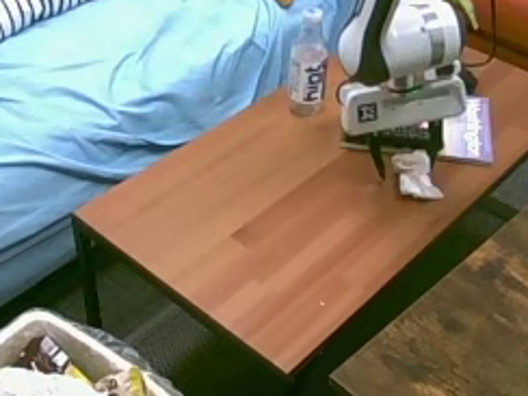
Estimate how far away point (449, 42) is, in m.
1.182
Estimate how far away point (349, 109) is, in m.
1.334
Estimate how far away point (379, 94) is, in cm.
132.9
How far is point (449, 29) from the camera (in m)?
1.180
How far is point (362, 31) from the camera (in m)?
1.152
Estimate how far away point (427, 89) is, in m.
1.341
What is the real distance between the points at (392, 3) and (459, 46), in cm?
15.8
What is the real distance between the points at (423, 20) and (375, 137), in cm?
25.5
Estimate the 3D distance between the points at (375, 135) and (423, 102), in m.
0.090
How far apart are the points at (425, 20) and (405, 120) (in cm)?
22.4
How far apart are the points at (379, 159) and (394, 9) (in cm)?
35.6
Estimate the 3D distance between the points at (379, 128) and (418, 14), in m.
0.236
